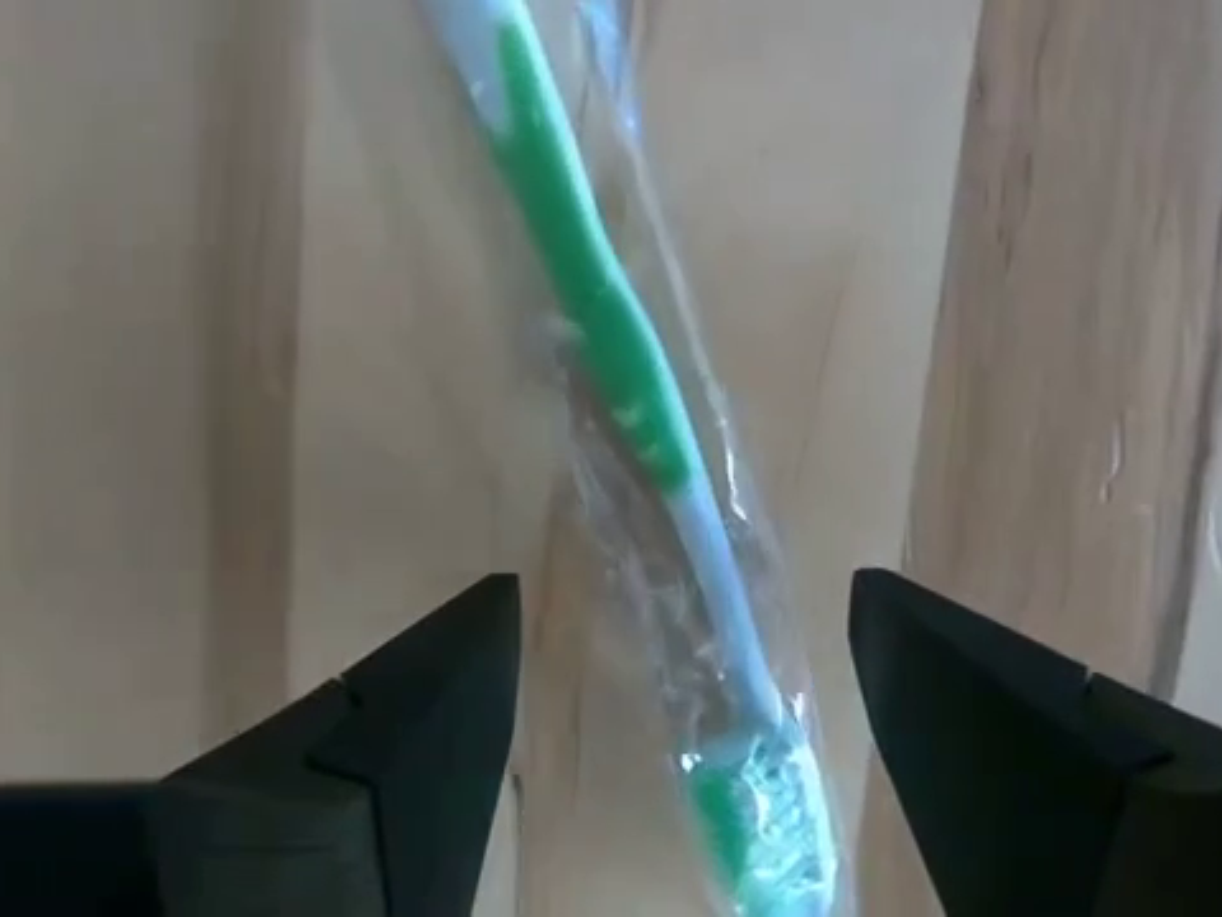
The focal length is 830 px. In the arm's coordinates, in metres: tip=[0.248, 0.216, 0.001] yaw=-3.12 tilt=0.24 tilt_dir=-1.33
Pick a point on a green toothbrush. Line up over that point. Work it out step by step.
Green toothbrush: pixel (612, 357)
Spot straight below the gripper: (700, 587)
Gap right in the picture ≈ -0.012 m
Gap up in the picture ≈ 0.031 m
Picture right, in the arm's axes = (cos(yaw), sin(yaw)) = (cos(-3.12), sin(-3.12)) = (-1.000, -0.022)
Picture up, in the arm's axes = (-sin(yaw), cos(yaw)) = (0.022, -1.000)
Move = gap right × picture right + gap up × picture up = -0.012 × (-1.000, -0.022) + 0.031 × (0.022, -1.000) = (0.013, -0.031) m
New position = tip + move = (0.248, 0.216) + (0.013, -0.031) = (0.261, 0.185) m
Distance to move = √(0.013² + (-0.031)²) = 0.034 m
Lined up before moving (within 0.02 m)? 0.034 ≥ 0.02, so no
